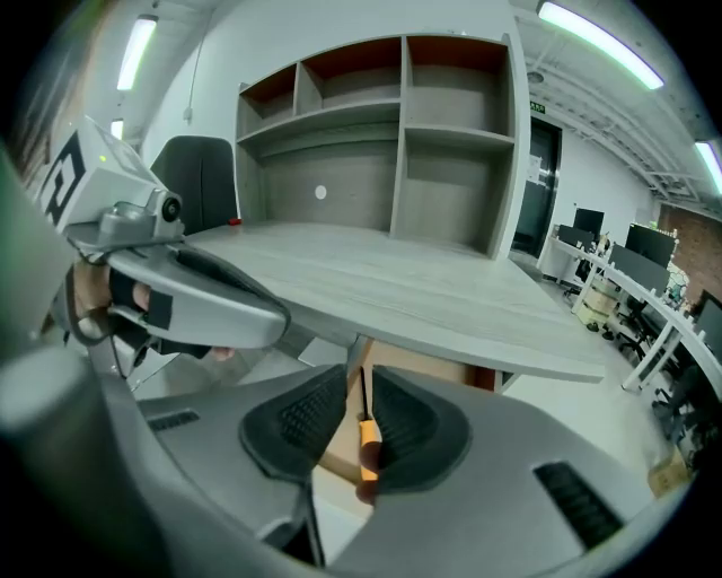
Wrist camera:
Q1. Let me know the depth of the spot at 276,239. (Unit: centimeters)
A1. 38.2

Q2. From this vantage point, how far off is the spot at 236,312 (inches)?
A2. 2.9

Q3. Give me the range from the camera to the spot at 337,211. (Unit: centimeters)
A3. 57.6

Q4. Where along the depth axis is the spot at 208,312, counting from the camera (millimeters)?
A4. 65

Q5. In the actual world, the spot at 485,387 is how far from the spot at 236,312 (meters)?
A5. 0.279

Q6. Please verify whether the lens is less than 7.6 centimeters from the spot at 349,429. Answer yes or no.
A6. no

